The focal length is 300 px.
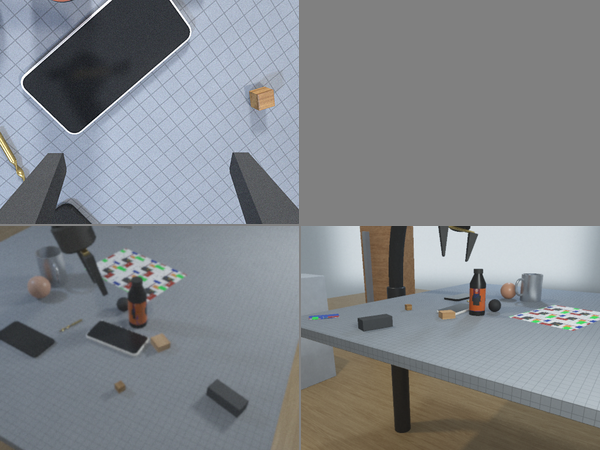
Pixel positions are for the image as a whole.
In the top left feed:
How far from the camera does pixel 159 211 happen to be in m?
0.354

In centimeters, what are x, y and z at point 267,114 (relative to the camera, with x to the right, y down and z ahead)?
(13.6, 0.4, 34.7)

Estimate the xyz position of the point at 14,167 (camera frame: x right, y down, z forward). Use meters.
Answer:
(-0.138, 0.057, 0.301)

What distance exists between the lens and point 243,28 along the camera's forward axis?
310 mm

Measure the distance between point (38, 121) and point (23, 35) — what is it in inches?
3.27

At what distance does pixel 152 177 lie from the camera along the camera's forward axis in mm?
339

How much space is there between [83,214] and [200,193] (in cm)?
13.9

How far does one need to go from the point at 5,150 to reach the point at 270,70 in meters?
0.289

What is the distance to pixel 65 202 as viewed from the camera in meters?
0.324

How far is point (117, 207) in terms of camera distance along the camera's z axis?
0.340 m

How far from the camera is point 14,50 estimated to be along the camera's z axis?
269 mm

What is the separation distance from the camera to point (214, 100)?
32.7 centimetres

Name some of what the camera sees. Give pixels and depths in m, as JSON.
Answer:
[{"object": "cube", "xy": [262, 98], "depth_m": 0.318}, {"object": "phone", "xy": [105, 60], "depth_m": 0.281}]

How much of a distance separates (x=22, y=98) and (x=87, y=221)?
0.501 feet

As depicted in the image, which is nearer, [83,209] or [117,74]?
[117,74]

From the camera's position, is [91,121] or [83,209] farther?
[83,209]

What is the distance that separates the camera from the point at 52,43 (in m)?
0.275
